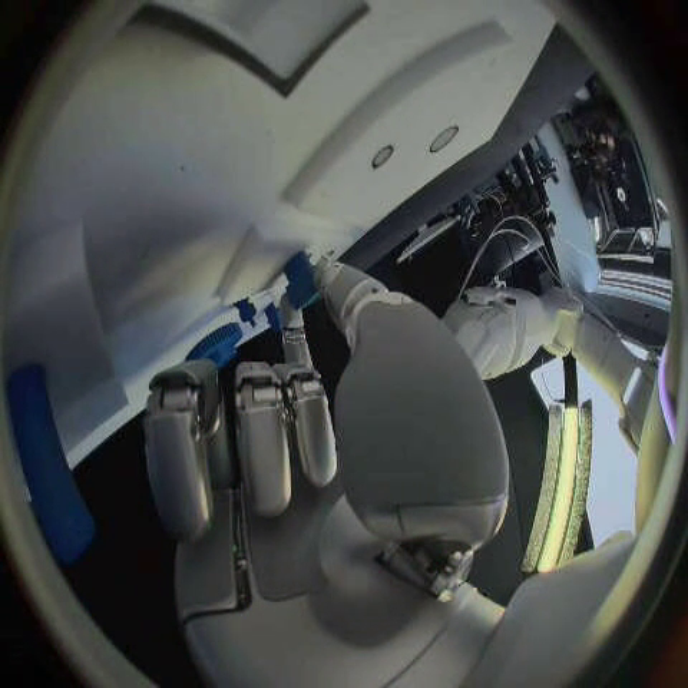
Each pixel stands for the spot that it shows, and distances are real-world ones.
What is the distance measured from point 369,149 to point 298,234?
0.06 meters

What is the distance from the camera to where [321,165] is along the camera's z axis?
67 millimetres

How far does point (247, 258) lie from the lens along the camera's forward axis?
3.45 inches

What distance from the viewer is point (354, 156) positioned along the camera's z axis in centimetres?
6.9

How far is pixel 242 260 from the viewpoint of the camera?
0.289 ft

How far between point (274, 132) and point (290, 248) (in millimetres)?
70

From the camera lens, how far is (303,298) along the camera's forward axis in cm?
12.1

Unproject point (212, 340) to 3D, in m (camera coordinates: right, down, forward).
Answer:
(-0.111, -0.002, 0.150)

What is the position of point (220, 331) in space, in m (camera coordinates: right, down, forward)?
(-0.107, -0.009, 0.155)

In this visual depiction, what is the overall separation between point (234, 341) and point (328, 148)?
16.0 cm

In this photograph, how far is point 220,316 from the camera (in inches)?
5.45

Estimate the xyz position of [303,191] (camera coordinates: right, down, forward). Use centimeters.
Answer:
(-1.6, -5.4, 7.4)

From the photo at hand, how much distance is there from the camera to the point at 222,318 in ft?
0.48

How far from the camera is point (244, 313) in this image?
141 mm

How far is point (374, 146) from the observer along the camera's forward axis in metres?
0.07
